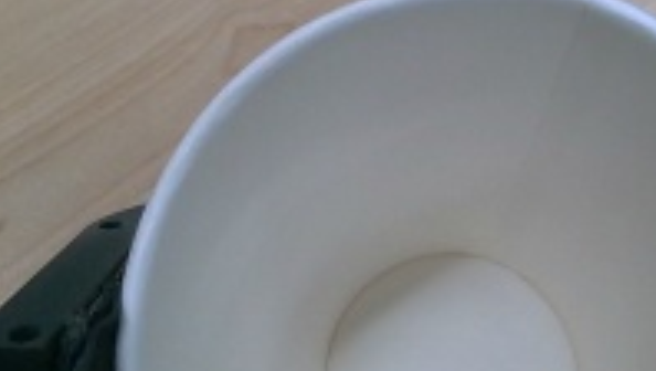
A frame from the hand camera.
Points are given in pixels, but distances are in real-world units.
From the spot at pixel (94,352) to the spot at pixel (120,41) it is 0.129 m.
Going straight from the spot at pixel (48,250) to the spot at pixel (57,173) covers 0.019 m.
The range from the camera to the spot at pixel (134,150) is 0.176 m.
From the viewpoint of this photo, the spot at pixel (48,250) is 0.168 m away.
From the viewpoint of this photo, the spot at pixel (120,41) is 0.186 m away.
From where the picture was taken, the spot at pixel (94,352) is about 0.072 m away.
